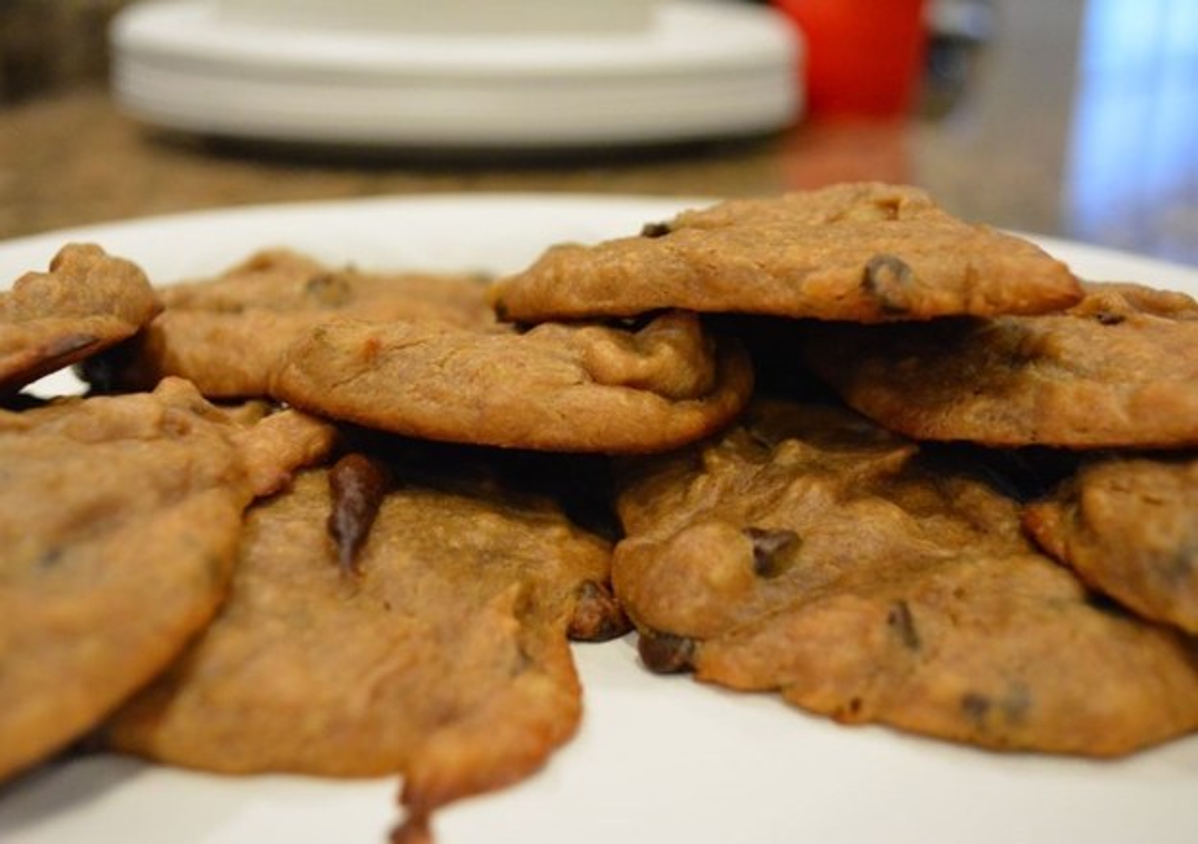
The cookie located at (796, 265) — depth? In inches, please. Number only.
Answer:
8.2
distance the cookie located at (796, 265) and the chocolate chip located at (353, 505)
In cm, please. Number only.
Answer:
5.6
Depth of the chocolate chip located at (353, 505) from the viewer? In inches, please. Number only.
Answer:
8.3
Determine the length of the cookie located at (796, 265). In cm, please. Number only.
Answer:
6.2
